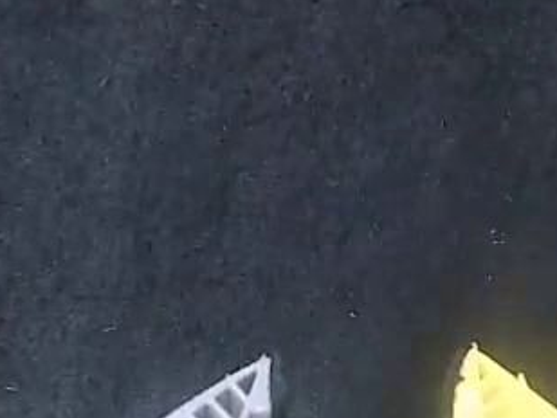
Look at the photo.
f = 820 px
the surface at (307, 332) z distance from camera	17.1 cm
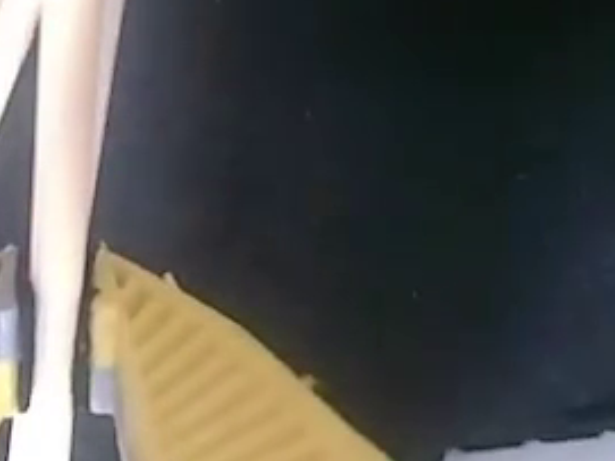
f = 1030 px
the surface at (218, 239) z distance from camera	17.4 cm
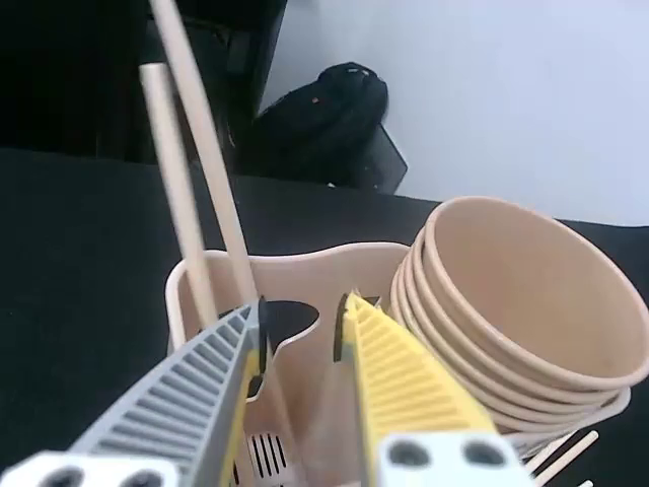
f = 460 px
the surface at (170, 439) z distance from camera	8.0 cm
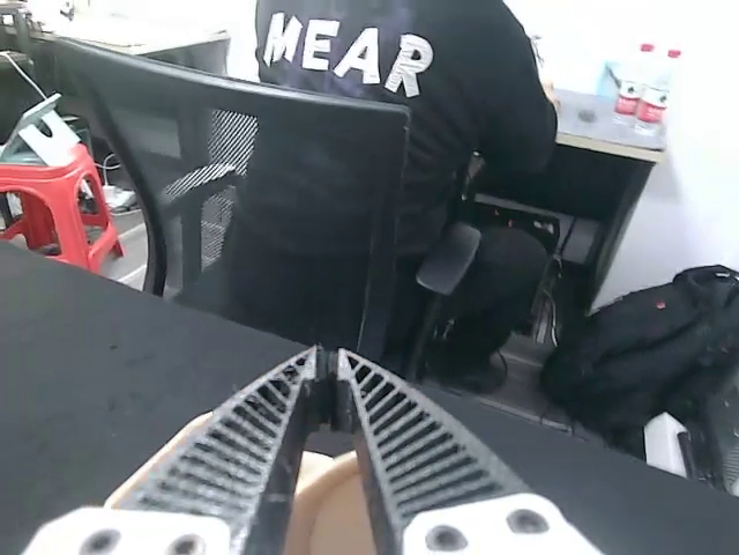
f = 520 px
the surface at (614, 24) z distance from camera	144.3 cm
